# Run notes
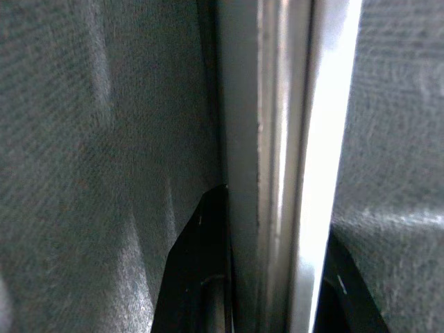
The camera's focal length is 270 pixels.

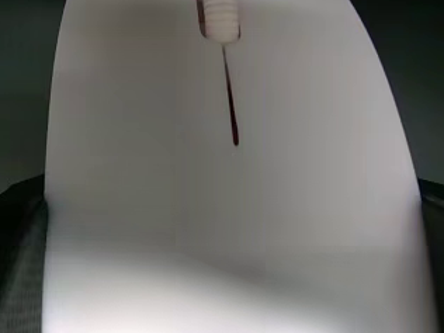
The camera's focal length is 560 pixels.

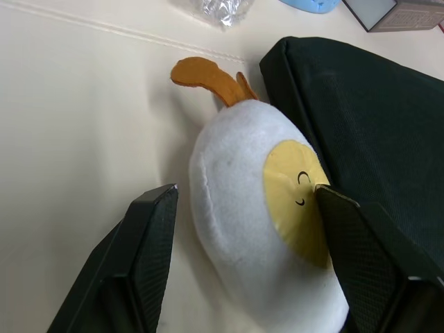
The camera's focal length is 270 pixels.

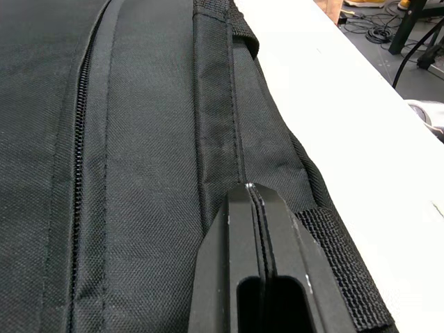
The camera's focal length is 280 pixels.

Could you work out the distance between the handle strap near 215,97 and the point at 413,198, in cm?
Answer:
Approximately 11.7 cm
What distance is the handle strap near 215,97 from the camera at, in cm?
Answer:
Approximately 12.4 cm
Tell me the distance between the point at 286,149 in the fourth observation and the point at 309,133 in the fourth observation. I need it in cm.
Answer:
Approximately 6.8 cm
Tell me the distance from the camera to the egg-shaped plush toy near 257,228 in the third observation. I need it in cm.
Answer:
Approximately 8.9 cm
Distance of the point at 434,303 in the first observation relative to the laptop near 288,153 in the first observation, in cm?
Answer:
Approximately 5.0 cm
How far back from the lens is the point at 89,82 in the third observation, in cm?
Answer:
Approximately 12.6 cm
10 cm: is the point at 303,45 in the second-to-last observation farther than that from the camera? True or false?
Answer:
True
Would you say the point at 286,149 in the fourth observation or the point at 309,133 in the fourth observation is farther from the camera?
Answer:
The point at 309,133 in the fourth observation
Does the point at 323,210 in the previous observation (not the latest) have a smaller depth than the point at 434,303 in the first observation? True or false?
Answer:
False
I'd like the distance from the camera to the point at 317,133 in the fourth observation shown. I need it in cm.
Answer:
Approximately 17.8 cm
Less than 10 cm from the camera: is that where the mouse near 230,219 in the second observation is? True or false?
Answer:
True
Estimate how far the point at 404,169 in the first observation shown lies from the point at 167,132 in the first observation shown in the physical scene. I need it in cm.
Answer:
Approximately 7.1 cm
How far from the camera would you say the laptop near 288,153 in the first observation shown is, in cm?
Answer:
Approximately 5.1 cm
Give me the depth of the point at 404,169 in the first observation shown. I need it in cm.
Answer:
Approximately 6.2 cm
